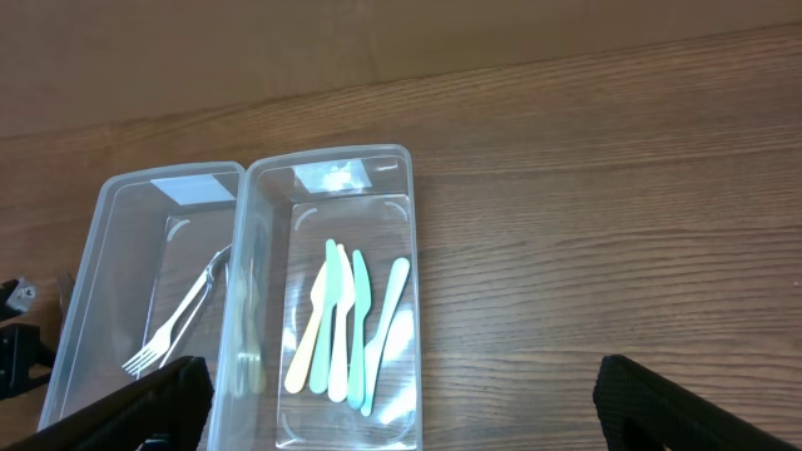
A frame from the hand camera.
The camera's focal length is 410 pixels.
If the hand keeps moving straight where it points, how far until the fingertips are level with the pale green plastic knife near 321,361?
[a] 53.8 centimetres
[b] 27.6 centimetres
[b] 27.6 centimetres

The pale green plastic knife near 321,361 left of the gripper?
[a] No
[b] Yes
[b] Yes

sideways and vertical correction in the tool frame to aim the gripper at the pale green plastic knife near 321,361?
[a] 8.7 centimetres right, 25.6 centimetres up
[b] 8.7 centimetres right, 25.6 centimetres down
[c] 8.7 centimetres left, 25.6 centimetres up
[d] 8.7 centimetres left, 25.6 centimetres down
[d] 8.7 centimetres left, 25.6 centimetres down

